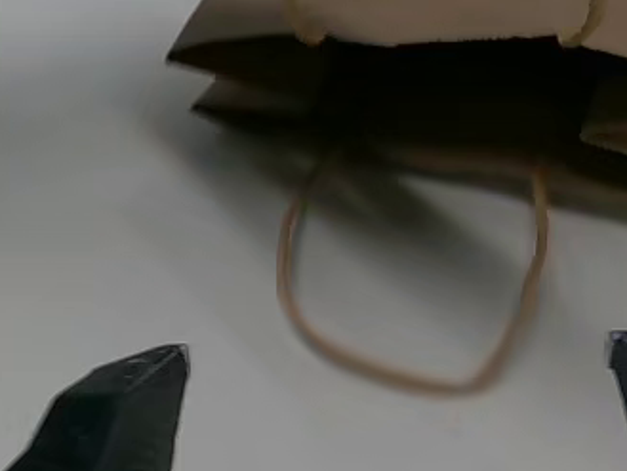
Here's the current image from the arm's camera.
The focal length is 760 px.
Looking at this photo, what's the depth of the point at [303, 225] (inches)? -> 10.0 in
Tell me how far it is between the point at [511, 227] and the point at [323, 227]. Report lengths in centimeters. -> 6.2 cm
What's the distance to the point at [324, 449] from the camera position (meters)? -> 0.191 m
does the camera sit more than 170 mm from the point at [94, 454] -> nope
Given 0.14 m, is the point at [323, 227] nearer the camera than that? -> nope
